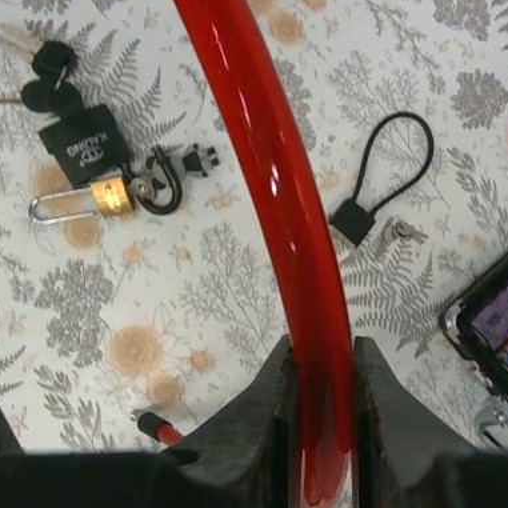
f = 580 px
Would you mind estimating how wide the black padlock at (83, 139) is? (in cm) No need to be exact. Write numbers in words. five centimetres
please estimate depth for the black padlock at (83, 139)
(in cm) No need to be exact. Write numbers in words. forty-five centimetres
